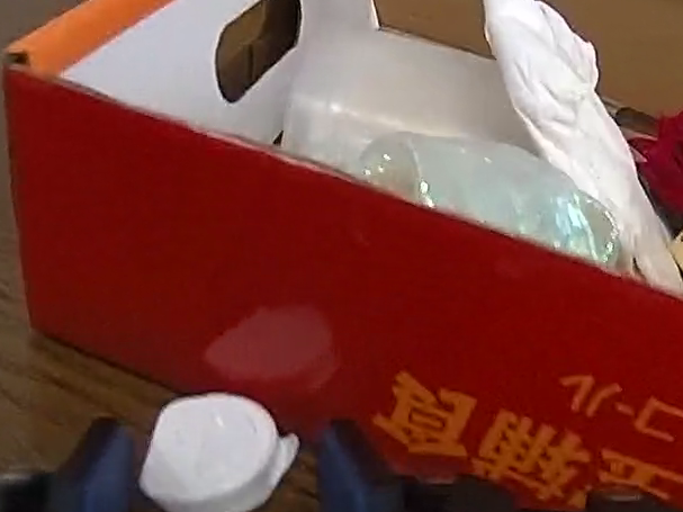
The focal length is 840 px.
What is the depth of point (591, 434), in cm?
14.0
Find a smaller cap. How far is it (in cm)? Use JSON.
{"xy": [214, 457], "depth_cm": 16.0}
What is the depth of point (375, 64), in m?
0.24
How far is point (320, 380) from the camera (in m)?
0.16
